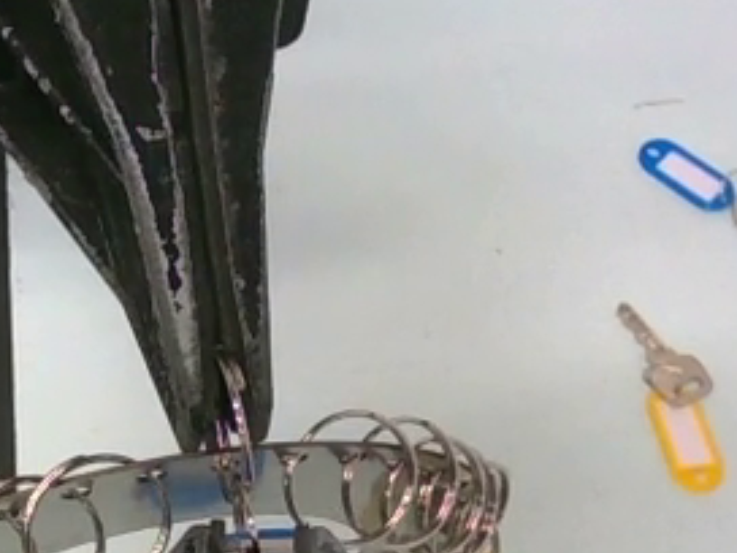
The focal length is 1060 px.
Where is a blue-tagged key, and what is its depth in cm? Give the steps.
Position in the image: (684, 174)
Endpoints: (641, 147), (731, 202)
Span in pixels = √((731 − 641)² + (202 − 147)²) = 105 px
Physical span ≈ 4.8 cm
Distance = focal length × physical span / span in pixels = 1060 × 4.8 / 105 = 48.5 cm
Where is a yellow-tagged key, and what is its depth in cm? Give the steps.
Position in the image: (684, 432)
Endpoints: (675, 408), (706, 492)
Span in pixels = √((706 − 675)² + (492 − 408)²) = 90 px
Physical span ≈ 3.7 cm
Distance = focal length × physical span / span in pixels = 1060 × 3.7 / 90 = 43.6 cm
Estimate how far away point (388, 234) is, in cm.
47.4
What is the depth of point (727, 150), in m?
0.500
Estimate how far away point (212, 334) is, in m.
0.150
